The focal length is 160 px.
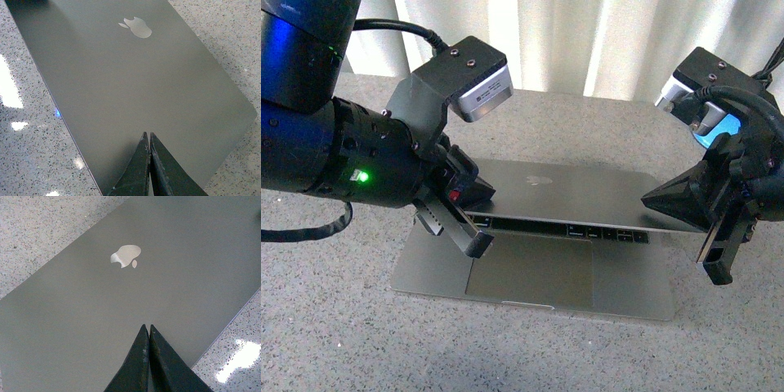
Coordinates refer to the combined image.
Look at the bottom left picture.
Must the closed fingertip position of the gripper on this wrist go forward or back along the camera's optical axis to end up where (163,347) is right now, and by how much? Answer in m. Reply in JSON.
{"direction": "back", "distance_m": 0.026}

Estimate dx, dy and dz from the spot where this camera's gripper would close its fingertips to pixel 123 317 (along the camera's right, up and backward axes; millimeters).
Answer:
(-16, -1, -70)

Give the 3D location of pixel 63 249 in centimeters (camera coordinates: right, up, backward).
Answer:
(-9.4, 6.5, -22.9)

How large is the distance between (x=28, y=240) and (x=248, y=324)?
32.7 centimetres

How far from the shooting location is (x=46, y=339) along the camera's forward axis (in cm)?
17.7

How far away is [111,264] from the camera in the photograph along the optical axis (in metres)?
0.206

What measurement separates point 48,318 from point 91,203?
192mm

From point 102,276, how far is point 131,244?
0.187ft

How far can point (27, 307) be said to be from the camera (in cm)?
19.7

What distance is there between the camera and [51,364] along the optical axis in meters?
0.168

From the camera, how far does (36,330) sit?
0.601 ft

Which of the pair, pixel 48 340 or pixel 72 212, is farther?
pixel 72 212

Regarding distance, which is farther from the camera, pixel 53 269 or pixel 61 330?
pixel 53 269

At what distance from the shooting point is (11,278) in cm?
22.3

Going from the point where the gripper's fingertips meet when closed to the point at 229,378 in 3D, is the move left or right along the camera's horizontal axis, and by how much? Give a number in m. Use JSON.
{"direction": "right", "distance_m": 0.109}

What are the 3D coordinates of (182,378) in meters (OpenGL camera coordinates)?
(0.019, -0.030, -0.061)

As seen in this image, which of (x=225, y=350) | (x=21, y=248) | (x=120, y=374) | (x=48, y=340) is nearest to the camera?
(x=120, y=374)

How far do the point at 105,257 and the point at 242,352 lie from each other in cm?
20.9

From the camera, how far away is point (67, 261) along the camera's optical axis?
0.219 meters

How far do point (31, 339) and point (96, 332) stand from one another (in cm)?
7.6

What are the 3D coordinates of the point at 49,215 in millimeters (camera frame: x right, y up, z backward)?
(-126, 126, -252)

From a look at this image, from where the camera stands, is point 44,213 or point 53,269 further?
point 44,213

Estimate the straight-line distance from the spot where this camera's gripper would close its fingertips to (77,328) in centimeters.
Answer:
10.1

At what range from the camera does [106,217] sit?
0.239 metres

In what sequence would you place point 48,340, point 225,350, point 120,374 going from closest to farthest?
point 120,374
point 48,340
point 225,350

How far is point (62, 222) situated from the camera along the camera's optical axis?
0.817 feet

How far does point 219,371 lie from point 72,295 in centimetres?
19.8
